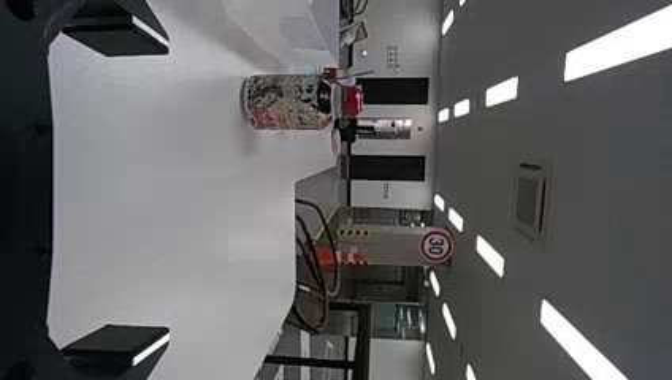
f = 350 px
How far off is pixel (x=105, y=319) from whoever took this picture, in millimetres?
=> 239 millimetres
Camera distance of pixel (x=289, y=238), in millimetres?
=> 703 millimetres
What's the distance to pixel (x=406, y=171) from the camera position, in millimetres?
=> 7775 millimetres
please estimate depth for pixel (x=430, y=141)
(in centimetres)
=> 782.2 centimetres
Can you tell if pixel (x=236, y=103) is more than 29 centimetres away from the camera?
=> yes
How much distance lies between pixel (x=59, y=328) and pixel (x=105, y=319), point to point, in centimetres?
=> 3.6 centimetres
